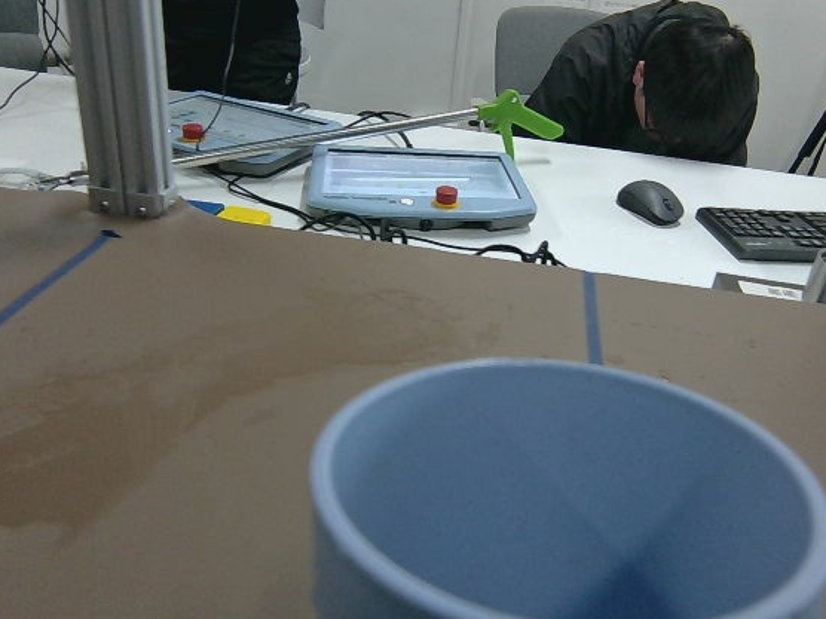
Operator: If I put my fingers on the left side of the mouse, from the camera's view, are they between the mouse and the green-handled grabber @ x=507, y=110?
Robot: Yes
Operator: Suppose I flip the picture like a mirror. Where does the green-handled grabber land relative to the mouse: right or left?
Robot: Right
